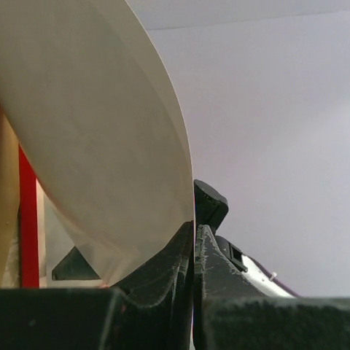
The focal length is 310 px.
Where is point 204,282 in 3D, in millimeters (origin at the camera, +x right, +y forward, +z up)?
(8, 79, -27)

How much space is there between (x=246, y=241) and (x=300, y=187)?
0.210 meters

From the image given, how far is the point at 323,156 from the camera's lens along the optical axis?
2.739ft

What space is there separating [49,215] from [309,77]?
777 millimetres

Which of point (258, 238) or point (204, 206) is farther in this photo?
point (258, 238)

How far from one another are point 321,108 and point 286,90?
0.376ft

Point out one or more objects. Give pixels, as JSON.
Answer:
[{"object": "white reverse", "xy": [104, 131]}]

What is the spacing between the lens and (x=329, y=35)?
87.5cm

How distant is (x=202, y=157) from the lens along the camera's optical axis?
883mm

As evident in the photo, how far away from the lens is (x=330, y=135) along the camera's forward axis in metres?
0.839

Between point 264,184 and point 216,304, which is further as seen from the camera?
point 264,184

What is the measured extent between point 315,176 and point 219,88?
0.371 metres

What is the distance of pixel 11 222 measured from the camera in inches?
14.98

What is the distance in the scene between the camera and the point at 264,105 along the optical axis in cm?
87.6

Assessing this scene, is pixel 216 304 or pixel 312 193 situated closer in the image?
pixel 216 304

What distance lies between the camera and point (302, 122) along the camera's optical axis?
0.854 meters

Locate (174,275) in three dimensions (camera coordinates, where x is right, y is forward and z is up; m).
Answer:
(0.000, 0.085, -0.027)

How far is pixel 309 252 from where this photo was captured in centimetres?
80.6
